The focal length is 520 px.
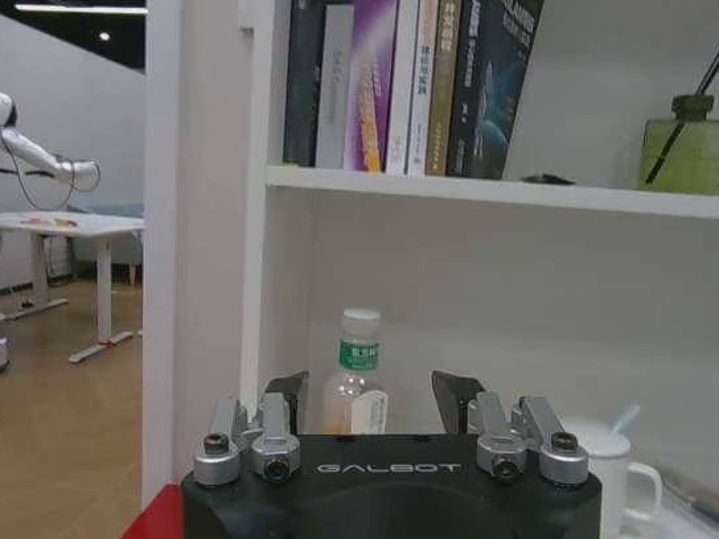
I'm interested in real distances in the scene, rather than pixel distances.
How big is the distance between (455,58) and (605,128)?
0.28 m

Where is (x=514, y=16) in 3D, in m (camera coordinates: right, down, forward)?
(0.172, -0.280, 0.579)

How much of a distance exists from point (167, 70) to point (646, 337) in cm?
75.8

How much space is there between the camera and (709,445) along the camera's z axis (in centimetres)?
71.5

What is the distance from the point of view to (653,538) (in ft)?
1.77

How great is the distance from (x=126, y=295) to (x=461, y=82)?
4.44m

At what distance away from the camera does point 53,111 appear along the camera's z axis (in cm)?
424.3

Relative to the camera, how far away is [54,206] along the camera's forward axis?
387.8cm

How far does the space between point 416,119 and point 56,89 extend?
4767 mm

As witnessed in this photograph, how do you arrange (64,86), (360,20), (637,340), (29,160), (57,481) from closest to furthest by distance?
(360,20) → (637,340) → (57,481) → (29,160) → (64,86)

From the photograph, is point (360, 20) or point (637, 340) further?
point (637, 340)

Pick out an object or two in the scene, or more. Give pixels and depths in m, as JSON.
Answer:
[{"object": "small bottle", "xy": [353, 373], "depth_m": 0.534}]

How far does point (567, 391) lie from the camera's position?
727 mm

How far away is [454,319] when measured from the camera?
73.2cm

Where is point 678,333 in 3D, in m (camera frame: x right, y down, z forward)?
(0.423, 0.085, 0.698)

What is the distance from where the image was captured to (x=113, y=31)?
4.79 metres

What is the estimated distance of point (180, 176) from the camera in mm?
759

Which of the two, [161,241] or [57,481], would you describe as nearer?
[161,241]
